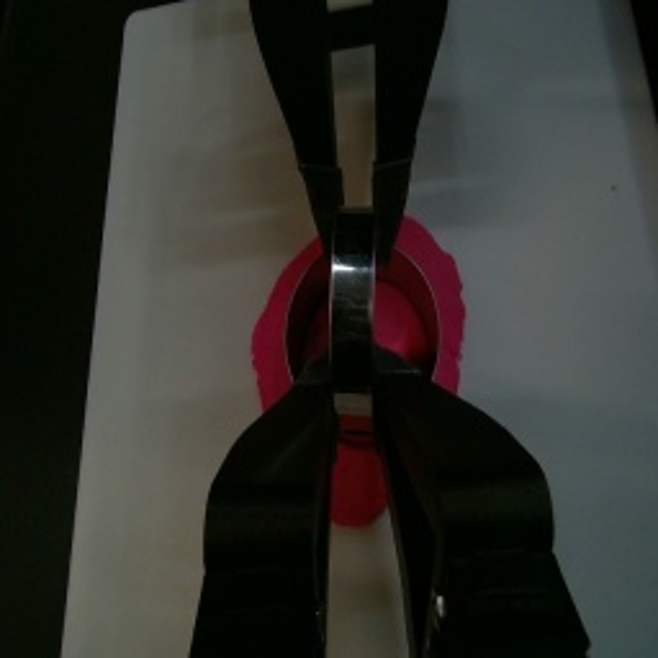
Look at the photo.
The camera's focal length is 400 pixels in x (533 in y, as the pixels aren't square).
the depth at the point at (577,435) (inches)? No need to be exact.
about 6 in
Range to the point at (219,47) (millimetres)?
about 201 mm
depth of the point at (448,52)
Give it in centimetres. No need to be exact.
about 18 cm
